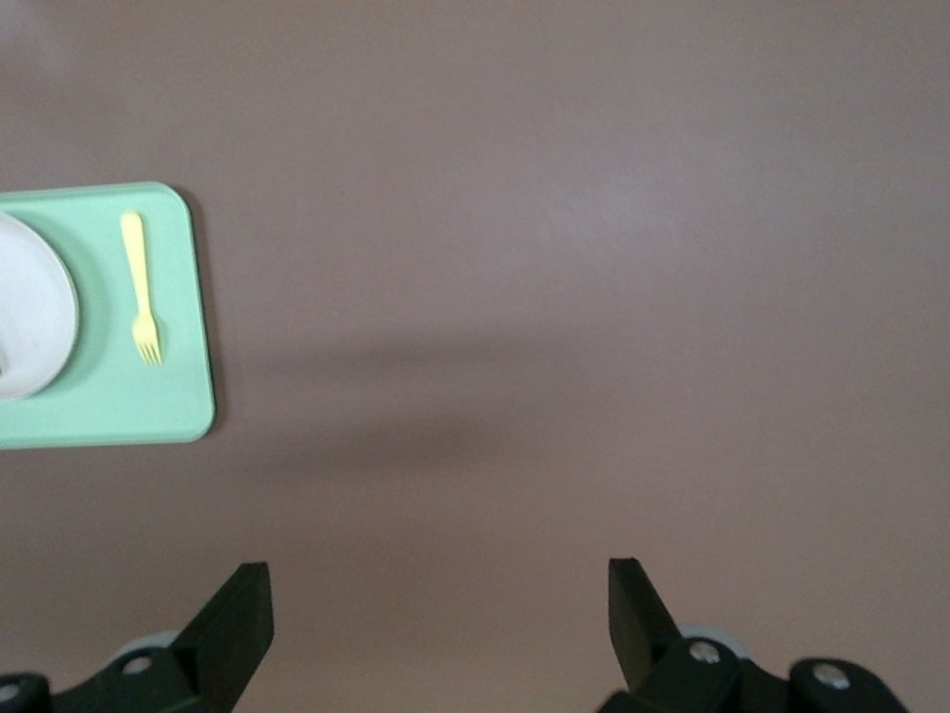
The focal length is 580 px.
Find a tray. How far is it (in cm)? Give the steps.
Location: (107, 397)
Edge pixels: (97, 187), (107, 443)
Size in the image = √((107 − 97)² + (443 − 187)²) = 256 px
Physical size ≈ 27.0 cm
Depth = focal length × physical size / size in the image = 580 × 27.0 / 256 = 61.2 cm
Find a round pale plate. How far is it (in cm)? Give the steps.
Location: (37, 296)
Edge pixels: (39, 236), (39, 389)
Size in the image = 389 − 236 = 153 px
Physical size ≈ 16.1 cm
Depth = focal length × physical size / size in the image = 580 × 16.1 / 153 = 61.0 cm
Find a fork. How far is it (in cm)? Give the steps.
Location: (134, 233)
Edge pixels: (128, 213), (149, 364)
Size in the image = √((149 − 128)² + (364 − 213)²) = 152 px
Physical size ≈ 15.6 cm
Depth = focal length × physical size / size in the image = 580 × 15.6 / 152 = 59.5 cm
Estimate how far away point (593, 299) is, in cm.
56.6
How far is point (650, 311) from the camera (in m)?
0.56
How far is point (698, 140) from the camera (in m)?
0.54
